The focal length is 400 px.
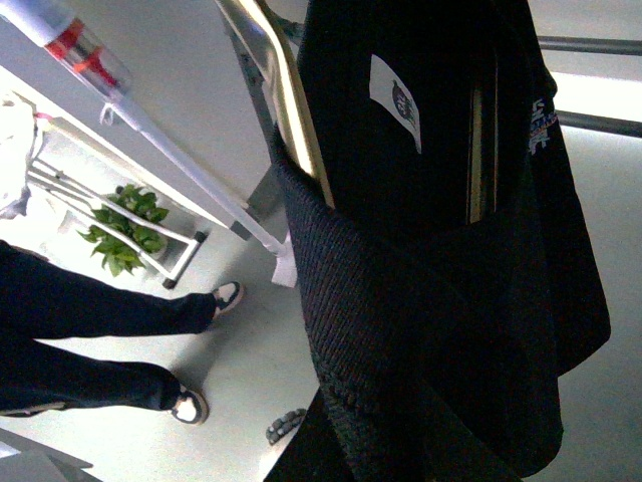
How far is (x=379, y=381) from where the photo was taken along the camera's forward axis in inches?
2.45

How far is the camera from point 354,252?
0.063 meters

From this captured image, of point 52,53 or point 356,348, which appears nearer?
point 356,348

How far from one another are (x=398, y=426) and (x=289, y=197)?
0.140 ft

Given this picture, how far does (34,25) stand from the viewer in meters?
0.680

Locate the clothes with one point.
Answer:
(431, 252)

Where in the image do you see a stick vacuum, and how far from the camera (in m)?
(81, 51), 0.738 m

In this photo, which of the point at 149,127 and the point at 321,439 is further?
the point at 149,127

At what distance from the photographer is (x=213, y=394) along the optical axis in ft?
4.060

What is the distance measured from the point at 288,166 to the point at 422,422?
1.96 inches

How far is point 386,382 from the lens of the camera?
0.062 m

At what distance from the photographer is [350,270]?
63 mm

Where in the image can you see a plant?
(125,226)

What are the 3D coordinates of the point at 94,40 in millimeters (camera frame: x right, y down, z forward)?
(-436, -394, 760)

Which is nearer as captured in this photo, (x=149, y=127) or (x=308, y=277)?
(x=308, y=277)

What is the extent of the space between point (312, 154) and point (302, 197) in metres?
0.010

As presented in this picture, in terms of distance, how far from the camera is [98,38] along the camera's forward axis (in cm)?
78.8

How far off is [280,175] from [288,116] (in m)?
0.011

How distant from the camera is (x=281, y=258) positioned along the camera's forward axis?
1.284 m

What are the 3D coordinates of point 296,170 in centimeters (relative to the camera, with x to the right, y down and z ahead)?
(-0.5, -1.4, 7.5)
